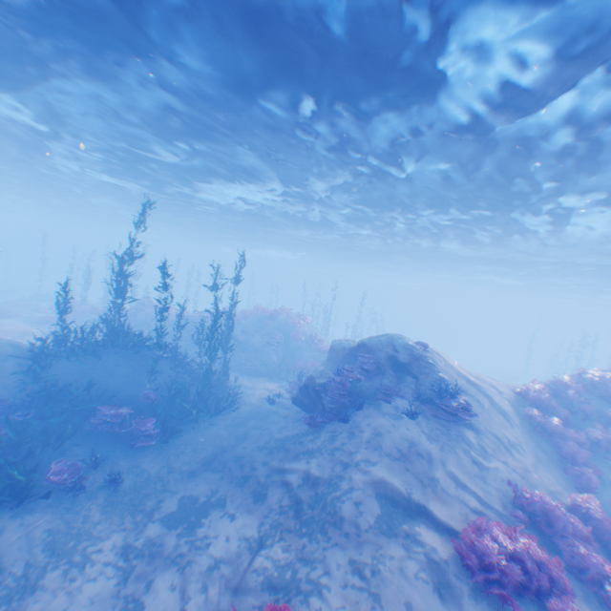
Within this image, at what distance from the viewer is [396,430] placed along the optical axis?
32.1ft

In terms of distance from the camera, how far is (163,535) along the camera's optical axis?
7.71m

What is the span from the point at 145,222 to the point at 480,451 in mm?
15824

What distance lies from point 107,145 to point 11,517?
18745 mm

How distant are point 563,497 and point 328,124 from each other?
15.1m

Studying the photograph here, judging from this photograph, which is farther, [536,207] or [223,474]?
[536,207]

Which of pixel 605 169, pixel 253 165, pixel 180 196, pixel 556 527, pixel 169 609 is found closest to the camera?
pixel 169 609

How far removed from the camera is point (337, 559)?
6.60 m

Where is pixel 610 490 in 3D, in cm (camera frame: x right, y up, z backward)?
(1044, -633, -1046)

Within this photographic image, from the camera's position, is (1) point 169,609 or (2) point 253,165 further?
(2) point 253,165

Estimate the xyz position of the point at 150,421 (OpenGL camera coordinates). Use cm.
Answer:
(-554, -414, -1091)

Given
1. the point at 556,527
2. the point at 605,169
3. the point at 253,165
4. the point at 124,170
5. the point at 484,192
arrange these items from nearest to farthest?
the point at 556,527
the point at 605,169
the point at 484,192
the point at 253,165
the point at 124,170

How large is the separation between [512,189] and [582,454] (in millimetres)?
11896

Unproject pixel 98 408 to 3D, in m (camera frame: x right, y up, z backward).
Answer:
(-7.61, -3.78, -11.25)

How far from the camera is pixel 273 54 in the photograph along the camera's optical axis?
30.1 feet

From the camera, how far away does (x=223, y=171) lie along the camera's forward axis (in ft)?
63.0

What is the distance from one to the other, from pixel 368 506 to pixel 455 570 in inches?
82.1

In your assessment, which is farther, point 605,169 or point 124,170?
point 124,170

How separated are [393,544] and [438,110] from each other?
1274cm

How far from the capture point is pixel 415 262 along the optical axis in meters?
39.2

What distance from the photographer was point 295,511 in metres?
7.93

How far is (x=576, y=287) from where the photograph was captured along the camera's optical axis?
3847 cm

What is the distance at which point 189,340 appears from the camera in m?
23.4
